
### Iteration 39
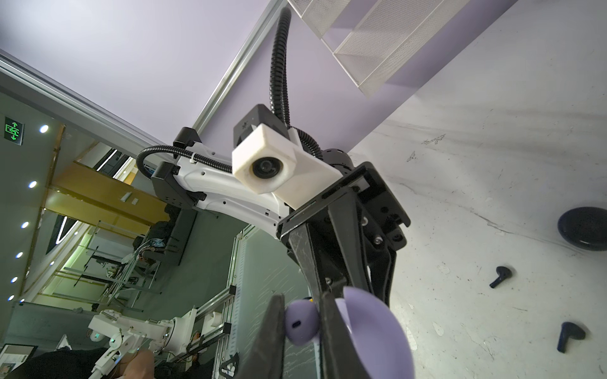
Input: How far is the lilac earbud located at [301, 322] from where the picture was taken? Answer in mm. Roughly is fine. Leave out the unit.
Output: 74
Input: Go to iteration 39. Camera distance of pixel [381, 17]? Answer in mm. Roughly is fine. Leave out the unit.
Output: 488

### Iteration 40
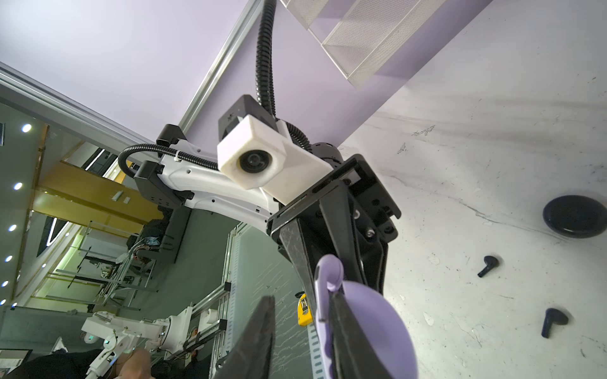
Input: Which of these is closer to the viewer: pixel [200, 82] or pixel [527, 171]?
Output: pixel [527, 171]

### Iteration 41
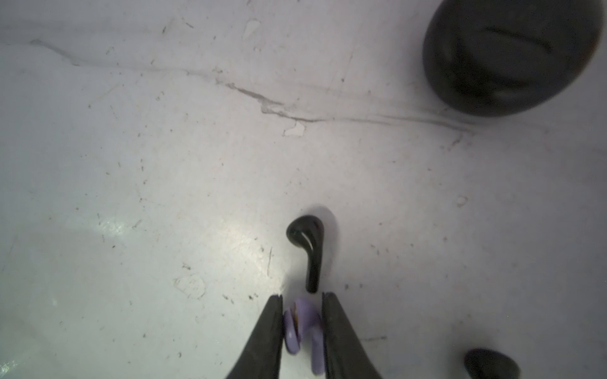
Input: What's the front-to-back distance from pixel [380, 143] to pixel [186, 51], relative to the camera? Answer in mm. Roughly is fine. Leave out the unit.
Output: 22
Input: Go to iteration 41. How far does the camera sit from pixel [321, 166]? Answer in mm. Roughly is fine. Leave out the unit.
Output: 99

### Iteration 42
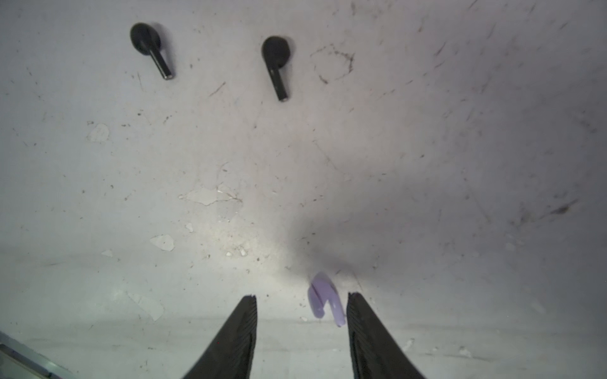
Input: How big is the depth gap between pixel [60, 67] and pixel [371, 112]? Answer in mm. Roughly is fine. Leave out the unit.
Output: 24
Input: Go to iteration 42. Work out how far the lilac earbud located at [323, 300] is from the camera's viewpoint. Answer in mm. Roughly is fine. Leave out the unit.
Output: 132
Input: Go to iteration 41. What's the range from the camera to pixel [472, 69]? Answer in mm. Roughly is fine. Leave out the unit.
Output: 71
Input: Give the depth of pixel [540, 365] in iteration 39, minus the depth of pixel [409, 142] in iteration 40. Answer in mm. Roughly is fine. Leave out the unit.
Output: -249
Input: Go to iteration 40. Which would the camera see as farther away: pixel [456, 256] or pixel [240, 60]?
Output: pixel [240, 60]
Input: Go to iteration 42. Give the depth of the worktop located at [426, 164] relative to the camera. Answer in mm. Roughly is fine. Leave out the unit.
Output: 122
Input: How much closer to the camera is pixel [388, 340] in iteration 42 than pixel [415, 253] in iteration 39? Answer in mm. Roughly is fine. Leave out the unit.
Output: 328
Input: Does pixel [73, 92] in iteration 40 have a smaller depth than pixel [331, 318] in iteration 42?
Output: nope
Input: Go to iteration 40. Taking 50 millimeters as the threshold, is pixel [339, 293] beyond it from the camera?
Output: yep
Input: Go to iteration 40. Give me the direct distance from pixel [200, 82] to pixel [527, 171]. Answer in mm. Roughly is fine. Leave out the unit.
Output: 692
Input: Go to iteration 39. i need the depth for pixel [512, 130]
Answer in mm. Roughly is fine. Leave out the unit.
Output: 367
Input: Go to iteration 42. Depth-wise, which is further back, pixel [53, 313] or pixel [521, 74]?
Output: pixel [53, 313]
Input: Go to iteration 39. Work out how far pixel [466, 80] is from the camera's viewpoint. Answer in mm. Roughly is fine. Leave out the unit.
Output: 481
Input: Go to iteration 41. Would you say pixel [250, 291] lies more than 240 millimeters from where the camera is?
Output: nope
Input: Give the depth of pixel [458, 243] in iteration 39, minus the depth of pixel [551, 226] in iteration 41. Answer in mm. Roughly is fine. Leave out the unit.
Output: 270
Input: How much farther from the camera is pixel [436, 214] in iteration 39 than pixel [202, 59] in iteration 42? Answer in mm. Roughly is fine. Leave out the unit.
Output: 263
